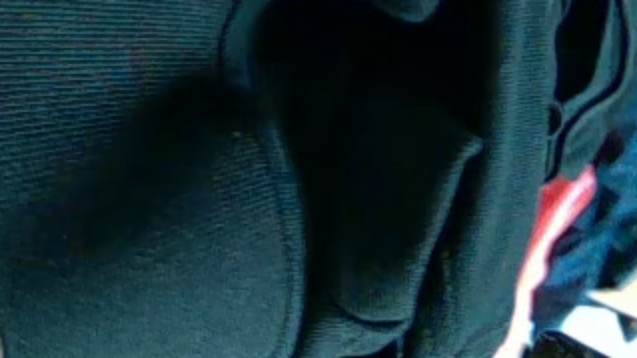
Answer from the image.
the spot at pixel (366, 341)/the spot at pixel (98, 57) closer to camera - The spot at pixel (98, 57).
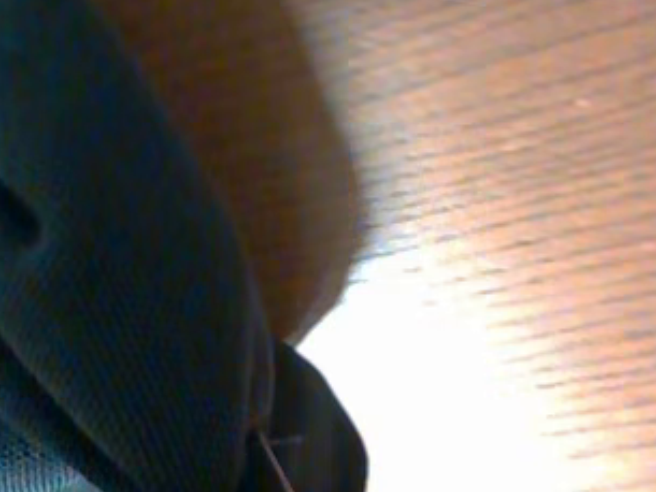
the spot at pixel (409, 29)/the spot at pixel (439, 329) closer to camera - The spot at pixel (409, 29).
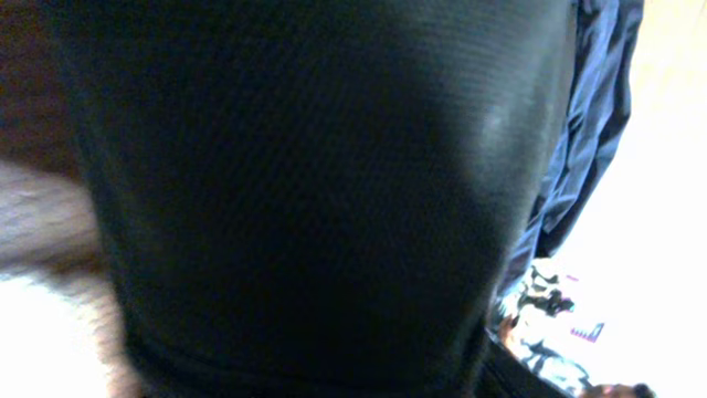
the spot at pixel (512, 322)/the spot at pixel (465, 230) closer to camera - The spot at pixel (465, 230).
